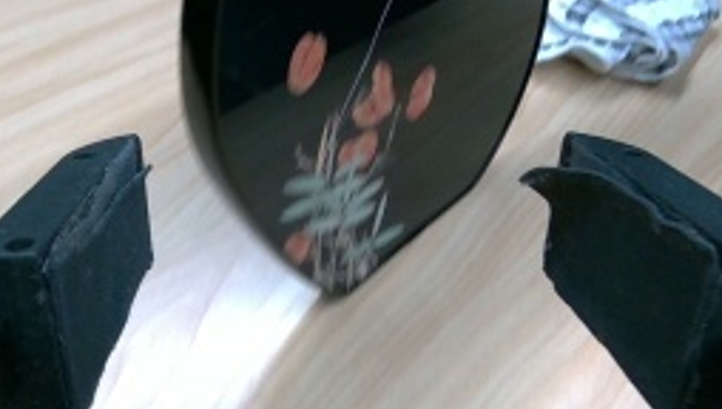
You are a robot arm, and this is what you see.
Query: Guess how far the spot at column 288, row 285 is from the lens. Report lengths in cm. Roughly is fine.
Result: 26 cm.
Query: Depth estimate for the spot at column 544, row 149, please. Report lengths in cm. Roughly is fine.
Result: 34 cm.
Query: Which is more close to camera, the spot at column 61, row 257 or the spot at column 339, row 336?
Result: The spot at column 61, row 257.
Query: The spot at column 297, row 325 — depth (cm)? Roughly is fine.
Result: 25 cm.
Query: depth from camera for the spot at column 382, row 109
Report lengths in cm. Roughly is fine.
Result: 22 cm.
